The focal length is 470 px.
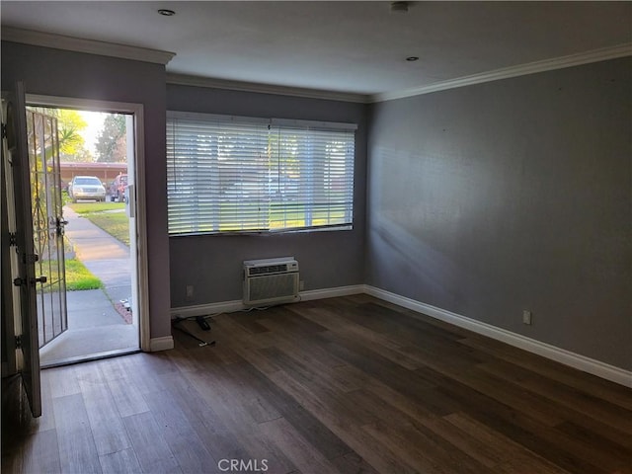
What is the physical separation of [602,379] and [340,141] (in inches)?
141

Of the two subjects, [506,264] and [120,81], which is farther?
[506,264]

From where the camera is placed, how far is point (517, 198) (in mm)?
4082

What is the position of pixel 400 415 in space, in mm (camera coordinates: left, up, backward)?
(-530, -1119, -2941)

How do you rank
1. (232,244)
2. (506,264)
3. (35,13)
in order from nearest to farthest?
(35,13)
(506,264)
(232,244)

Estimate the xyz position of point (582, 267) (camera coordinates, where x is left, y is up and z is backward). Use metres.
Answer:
(-2.08, -0.23, -3.65)

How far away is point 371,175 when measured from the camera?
5.79m

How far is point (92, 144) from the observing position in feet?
26.5

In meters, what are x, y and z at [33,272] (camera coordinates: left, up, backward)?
(1.67, -0.21, -2.77)

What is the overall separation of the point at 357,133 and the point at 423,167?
107 cm

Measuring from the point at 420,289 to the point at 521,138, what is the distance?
76.7 inches

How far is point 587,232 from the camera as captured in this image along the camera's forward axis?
3.60 metres

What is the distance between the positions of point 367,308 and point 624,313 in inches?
101

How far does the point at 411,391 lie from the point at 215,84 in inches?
135

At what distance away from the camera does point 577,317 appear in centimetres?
371

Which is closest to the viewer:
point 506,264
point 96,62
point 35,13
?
point 35,13

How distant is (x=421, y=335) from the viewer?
14.6 feet

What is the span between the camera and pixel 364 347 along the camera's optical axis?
4.14m

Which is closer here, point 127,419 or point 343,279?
point 127,419

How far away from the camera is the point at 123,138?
27.2 feet

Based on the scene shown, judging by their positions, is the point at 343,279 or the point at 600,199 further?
the point at 343,279

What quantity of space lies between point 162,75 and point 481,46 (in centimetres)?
244

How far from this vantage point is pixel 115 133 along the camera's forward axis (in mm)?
8219
